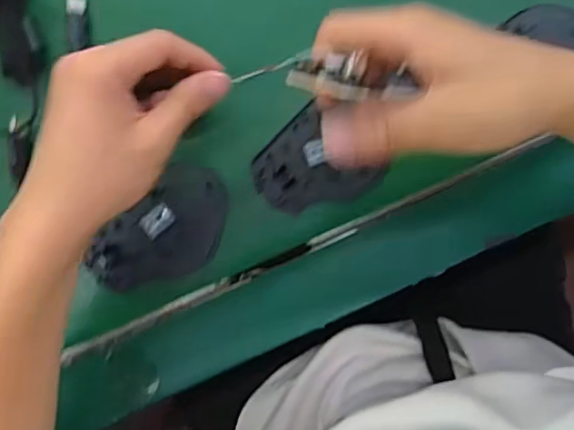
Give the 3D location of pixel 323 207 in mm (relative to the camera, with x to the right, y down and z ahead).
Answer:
(27, -6, 431)

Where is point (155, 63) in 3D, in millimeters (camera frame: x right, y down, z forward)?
(-72, -84, 329)

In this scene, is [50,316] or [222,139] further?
[222,139]

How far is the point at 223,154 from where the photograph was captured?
435mm

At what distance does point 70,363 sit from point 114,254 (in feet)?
0.273

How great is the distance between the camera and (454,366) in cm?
51.1

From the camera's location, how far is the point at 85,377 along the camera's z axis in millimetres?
436

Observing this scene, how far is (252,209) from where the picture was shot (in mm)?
435

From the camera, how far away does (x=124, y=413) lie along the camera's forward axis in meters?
0.434

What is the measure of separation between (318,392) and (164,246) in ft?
0.698

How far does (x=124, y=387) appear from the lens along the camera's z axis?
17.06 inches

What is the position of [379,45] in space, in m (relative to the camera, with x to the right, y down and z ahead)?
(0.046, -0.084, 0.287)

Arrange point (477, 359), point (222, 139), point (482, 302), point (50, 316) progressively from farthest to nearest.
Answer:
point (482, 302) → point (477, 359) → point (222, 139) → point (50, 316)

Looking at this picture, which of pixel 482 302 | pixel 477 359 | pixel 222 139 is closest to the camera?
pixel 222 139

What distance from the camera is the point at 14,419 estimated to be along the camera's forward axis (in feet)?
1.105

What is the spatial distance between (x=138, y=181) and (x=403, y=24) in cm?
16.3

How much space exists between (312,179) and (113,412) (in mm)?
219

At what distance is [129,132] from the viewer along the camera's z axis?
0.317 m

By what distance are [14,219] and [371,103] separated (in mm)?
199

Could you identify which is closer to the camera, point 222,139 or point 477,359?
point 222,139

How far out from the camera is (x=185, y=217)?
0.437 meters

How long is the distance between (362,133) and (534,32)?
0.238 metres
